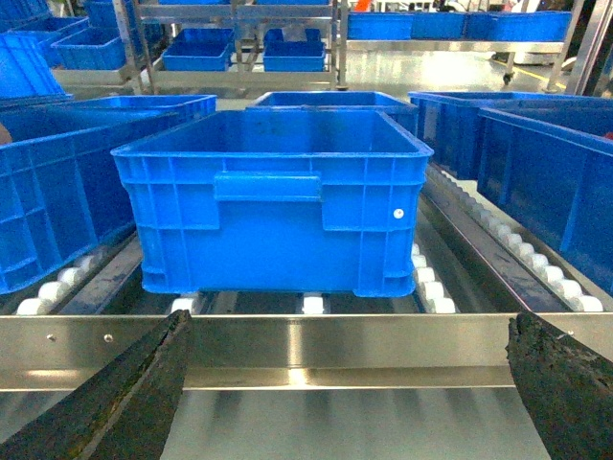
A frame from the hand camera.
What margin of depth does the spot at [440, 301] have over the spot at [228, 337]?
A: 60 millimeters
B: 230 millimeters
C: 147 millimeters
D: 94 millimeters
A
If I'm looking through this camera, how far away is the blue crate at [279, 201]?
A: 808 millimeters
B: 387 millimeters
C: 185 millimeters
B
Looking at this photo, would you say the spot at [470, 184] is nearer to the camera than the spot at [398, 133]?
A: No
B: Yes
A
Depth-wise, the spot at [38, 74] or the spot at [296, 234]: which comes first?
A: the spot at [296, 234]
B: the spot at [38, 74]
A
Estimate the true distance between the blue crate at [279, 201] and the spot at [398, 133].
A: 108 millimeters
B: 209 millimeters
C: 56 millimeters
B
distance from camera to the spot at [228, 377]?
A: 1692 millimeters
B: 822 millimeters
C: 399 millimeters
C
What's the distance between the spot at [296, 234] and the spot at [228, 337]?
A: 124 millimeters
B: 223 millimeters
A
